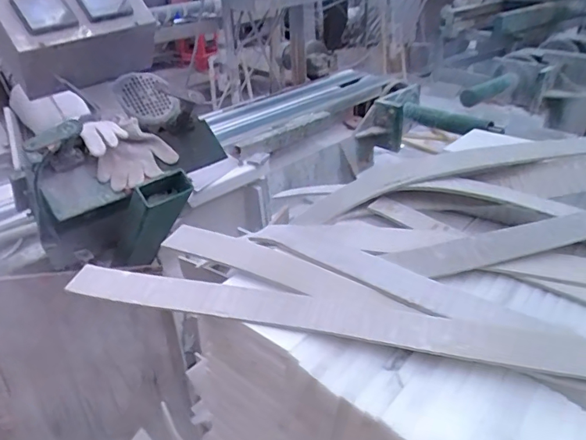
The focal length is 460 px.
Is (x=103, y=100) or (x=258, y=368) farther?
(x=103, y=100)

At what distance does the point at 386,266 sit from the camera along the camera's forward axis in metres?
0.429

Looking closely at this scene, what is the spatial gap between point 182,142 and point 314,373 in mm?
761

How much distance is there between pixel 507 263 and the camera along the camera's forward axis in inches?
16.51

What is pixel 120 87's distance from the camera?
3.349ft

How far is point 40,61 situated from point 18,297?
0.573m

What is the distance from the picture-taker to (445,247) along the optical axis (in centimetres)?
44.3

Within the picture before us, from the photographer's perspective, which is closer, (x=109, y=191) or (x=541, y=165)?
(x=541, y=165)

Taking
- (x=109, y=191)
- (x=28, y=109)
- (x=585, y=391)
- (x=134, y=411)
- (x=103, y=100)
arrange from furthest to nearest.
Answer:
(x=28, y=109) > (x=134, y=411) > (x=103, y=100) > (x=109, y=191) > (x=585, y=391)

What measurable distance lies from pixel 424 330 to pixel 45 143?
69.5 centimetres

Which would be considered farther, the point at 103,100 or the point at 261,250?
the point at 103,100

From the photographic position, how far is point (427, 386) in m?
0.325

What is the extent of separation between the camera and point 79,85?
2.842ft

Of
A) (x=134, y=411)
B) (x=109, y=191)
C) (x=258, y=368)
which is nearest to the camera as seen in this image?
(x=258, y=368)

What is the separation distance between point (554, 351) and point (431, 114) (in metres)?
2.114

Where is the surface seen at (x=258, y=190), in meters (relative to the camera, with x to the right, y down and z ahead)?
(-0.122, -0.107, 1.653)

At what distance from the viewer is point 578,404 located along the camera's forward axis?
31.1 cm

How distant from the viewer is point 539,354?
0.323 meters

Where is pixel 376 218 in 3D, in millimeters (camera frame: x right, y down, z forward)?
(91, -2, 504)

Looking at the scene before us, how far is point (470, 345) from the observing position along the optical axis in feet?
1.094

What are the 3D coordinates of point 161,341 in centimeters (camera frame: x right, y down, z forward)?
(-31.2, 28.7, 109.5)

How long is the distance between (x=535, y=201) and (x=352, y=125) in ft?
5.884

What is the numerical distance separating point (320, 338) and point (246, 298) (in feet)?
0.251
